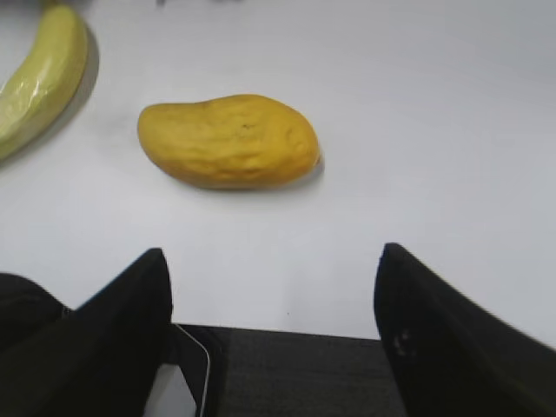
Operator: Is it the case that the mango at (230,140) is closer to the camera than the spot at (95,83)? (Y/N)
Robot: Y
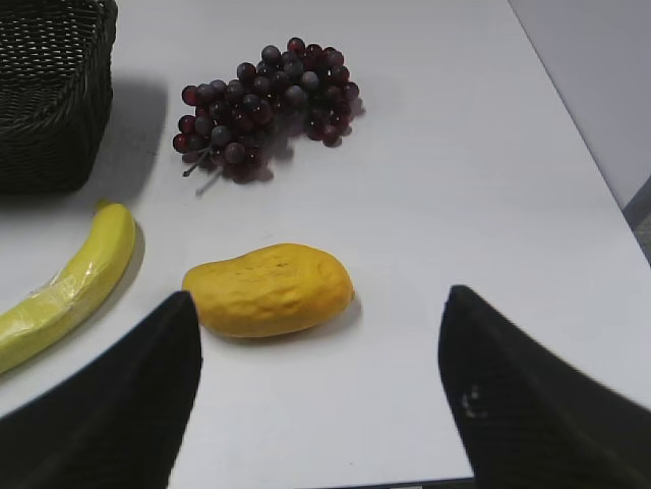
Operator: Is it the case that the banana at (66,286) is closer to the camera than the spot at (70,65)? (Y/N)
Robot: Y
